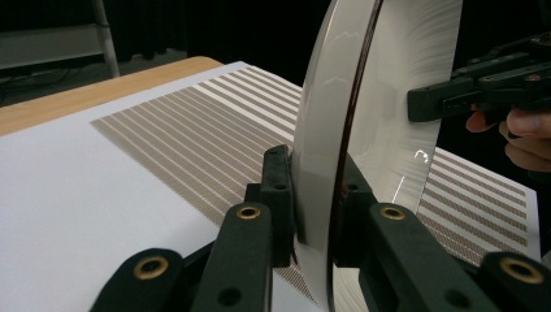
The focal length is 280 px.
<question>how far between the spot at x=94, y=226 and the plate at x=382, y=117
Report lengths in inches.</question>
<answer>around 9.6 in</answer>
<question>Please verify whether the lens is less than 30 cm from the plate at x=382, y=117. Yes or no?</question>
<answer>yes</answer>
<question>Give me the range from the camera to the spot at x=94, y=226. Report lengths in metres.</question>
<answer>around 0.229 m</answer>
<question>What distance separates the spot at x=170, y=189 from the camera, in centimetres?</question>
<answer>around 27.0 cm</answer>
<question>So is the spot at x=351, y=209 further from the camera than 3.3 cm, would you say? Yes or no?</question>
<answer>yes</answer>
